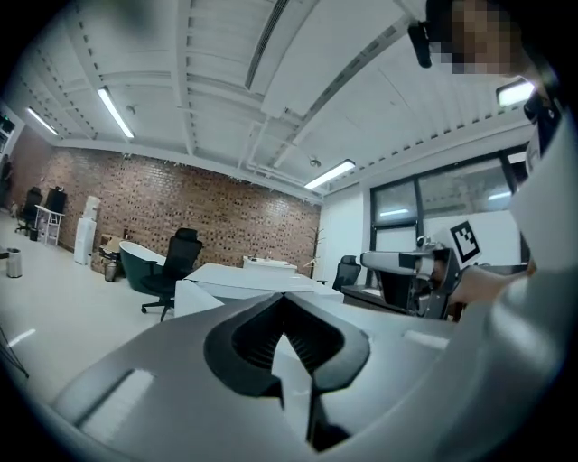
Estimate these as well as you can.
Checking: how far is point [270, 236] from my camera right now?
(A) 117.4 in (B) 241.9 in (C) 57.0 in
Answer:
A
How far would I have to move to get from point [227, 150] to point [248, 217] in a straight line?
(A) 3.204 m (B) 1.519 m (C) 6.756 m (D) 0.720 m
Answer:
B
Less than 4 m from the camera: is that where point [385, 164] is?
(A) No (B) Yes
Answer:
B
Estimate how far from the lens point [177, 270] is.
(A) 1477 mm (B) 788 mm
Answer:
A
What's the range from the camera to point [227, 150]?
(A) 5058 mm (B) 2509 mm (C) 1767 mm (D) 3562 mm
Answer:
B
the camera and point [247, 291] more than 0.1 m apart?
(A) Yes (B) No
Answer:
A
